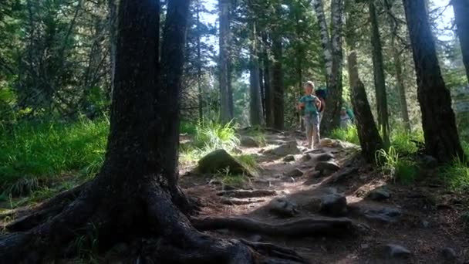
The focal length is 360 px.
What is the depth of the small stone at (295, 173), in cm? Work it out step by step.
Endpoints: (285, 174), (303, 172)
Physical size ≈ 36.5 cm
Size in pixels = √((303 - 285)² + (174 - 172)²) = 18 px
Distance = focal length · physical size / size in pixels = 360 · 36.5 / 18 = 730.0 cm
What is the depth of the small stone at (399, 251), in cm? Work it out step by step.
Endpoints: (386, 250), (410, 251)
Physical size ≈ 26.8 cm
Size in pixels = √((410 - 386)² + (251 - 250)²) = 24 px
Distance = focal length · physical size / size in pixels = 360 · 26.8 / 24 = 402.0 cm
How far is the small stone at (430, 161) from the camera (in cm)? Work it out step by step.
Endpoints: (422, 161), (437, 161)
Physical size ≈ 24.4 cm
Size in pixels = 437 - 422 = 15 px
Distance = focal length · physical size / size in pixels = 360 · 24.4 / 15 = 585.6 cm
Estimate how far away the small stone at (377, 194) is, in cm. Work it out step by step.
Endpoints: (367, 195), (391, 194)
Physical size ≈ 35.8 cm
Size in pixels = √((391 - 367)² + (195 - 194)²) = 24 px
Distance = focal length · physical size / size in pixels = 360 · 35.8 / 24 = 537.0 cm
